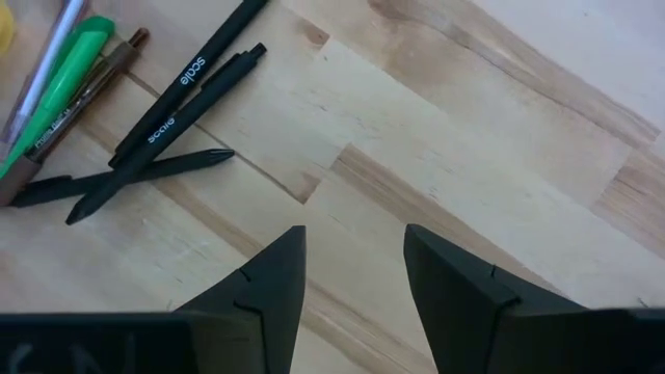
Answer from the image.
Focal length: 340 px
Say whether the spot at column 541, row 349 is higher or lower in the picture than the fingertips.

lower

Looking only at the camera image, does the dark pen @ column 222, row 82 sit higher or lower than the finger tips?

higher

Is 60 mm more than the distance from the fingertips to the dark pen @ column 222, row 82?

no

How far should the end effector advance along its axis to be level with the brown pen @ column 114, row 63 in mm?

approximately 114 mm

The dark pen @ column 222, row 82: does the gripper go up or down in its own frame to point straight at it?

up

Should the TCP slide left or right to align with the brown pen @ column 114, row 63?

left

